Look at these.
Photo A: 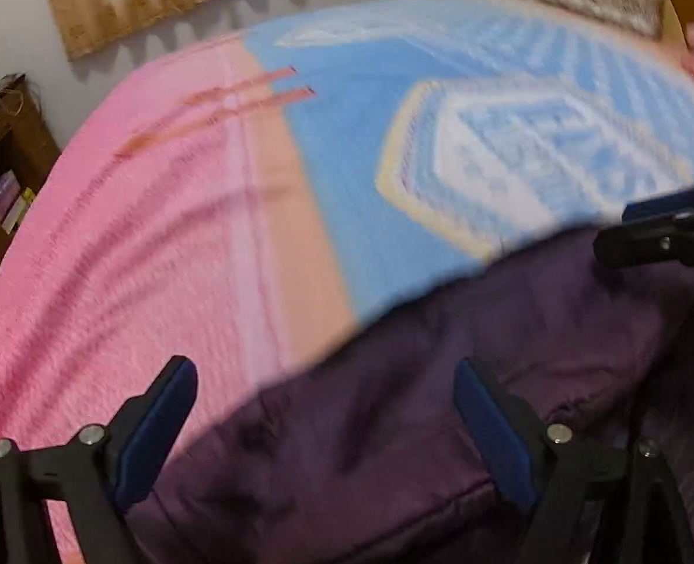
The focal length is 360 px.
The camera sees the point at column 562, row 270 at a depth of 6.9 inches.
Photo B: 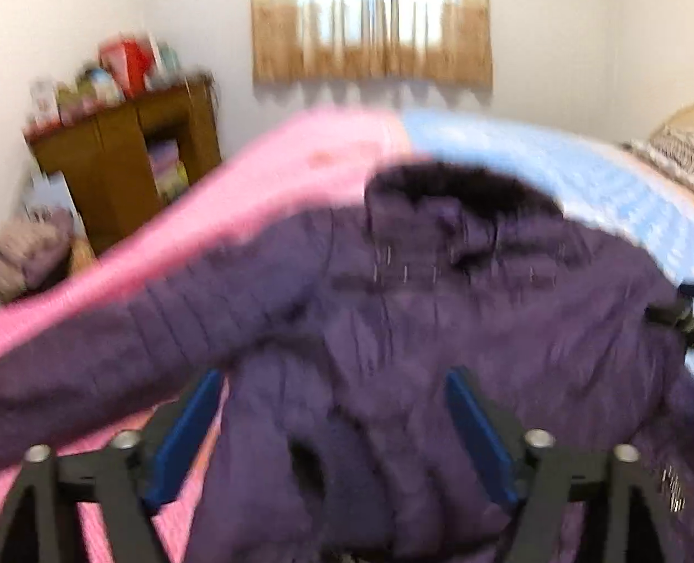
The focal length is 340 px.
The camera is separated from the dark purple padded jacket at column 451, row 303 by 11.2 inches.
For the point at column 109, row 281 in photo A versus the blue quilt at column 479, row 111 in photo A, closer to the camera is the point at column 109, row 281 in photo A.
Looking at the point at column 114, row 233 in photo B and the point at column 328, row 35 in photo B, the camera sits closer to the point at column 114, row 233 in photo B.
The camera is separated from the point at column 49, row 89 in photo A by 45.7 inches.
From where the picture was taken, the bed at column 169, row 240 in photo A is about 9.8 inches away.
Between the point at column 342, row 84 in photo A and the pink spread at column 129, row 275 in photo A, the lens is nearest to the pink spread at column 129, row 275 in photo A.
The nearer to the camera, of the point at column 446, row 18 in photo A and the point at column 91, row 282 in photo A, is the point at column 91, row 282 in photo A.
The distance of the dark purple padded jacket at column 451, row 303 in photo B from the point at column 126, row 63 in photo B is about 79.2 inches.
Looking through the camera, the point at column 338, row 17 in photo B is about 58.2 inches away.
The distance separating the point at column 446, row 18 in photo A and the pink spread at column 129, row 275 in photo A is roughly 32.4 inches.
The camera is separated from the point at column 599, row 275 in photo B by 11.7 inches.
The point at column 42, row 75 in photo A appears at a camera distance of 42.9 inches.
